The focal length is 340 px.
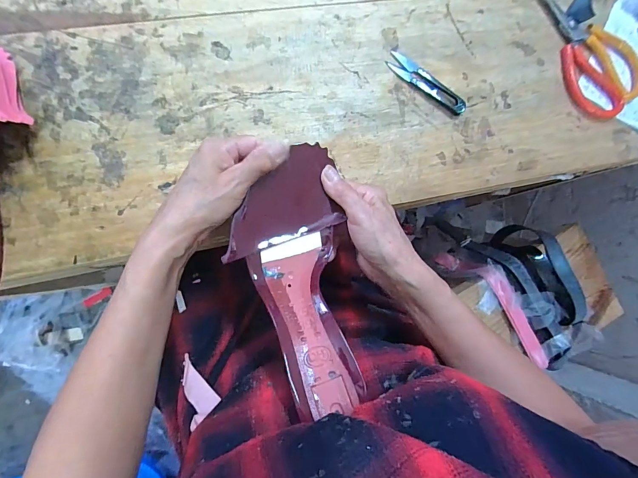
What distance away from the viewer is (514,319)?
23.54 inches

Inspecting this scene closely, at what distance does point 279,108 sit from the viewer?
0.368m

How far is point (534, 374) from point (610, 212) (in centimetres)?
78.3

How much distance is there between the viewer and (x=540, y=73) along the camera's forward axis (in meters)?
0.426

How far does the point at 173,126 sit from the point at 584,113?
499mm

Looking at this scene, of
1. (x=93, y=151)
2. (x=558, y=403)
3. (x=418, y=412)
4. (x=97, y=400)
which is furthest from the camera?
(x=93, y=151)

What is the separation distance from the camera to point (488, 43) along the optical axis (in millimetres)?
416

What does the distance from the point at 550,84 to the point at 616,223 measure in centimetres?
61.9

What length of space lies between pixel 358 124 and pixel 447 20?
0.179 meters

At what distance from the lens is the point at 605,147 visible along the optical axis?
436 mm

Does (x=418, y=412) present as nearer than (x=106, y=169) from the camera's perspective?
Yes

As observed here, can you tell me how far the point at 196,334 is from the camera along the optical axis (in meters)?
0.422

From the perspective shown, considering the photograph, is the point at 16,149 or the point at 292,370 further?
the point at 16,149

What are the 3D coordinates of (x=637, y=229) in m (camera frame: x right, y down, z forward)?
(0.746, -0.022, 0.785)

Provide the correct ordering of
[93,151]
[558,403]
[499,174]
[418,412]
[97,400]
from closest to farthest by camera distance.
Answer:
1. [418,412]
2. [97,400]
3. [558,403]
4. [93,151]
5. [499,174]

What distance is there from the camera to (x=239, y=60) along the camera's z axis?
36.4cm

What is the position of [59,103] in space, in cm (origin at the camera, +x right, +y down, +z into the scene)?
(-26.0, -13.6, 33.5)

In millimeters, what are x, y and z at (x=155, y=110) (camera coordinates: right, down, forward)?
(-170, -134, 348)

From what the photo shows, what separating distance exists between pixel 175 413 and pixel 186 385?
0.142 ft

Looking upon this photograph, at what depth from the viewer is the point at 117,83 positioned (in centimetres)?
34.5

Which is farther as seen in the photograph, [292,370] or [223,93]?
[223,93]

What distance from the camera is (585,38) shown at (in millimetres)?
429

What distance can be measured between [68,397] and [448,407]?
24.9 centimetres
